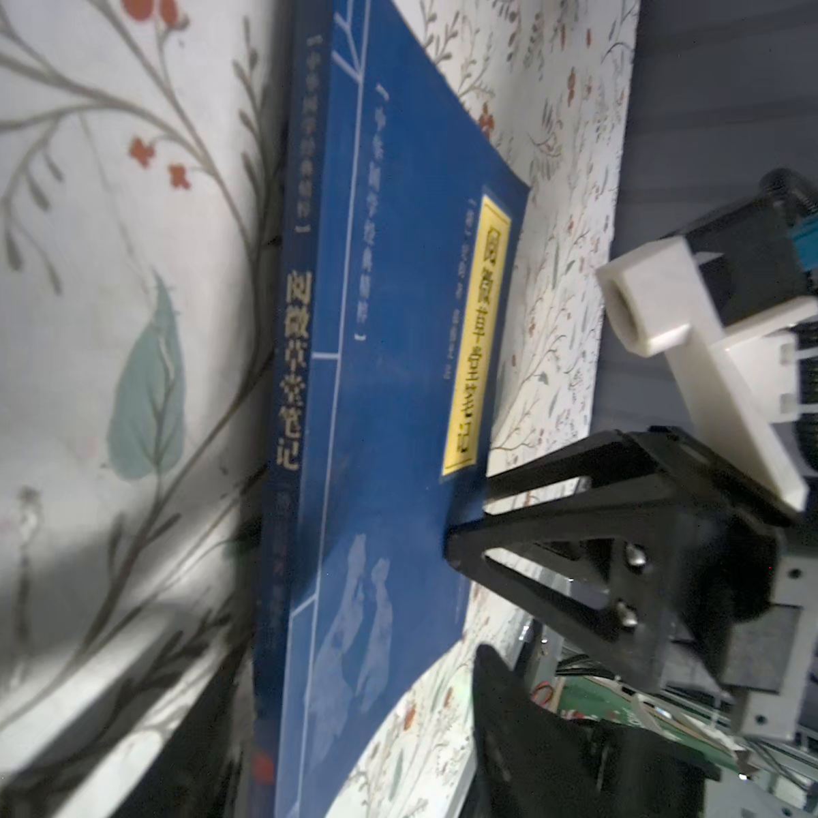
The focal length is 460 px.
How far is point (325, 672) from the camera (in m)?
0.11
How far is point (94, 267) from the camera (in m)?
0.07
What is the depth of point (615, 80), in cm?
34.4
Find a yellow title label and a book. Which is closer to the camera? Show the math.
Yellow title label: pixel (493, 223), depth ≈ 16.1 cm
Book: pixel (403, 208), depth ≈ 11.0 cm
Comparison: 11.0 < 16.1
Closer: book
